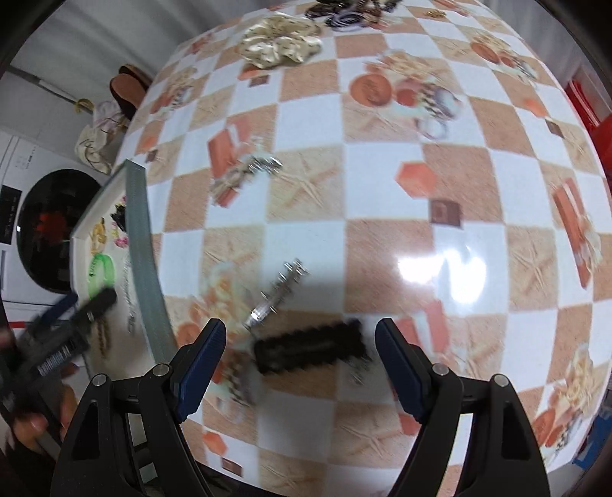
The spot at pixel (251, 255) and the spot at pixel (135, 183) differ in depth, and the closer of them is the spot at pixel (251, 255).
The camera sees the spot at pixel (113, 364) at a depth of nine inches.
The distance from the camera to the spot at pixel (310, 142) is seven inches.
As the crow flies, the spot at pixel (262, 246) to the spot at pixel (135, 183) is eight inches.
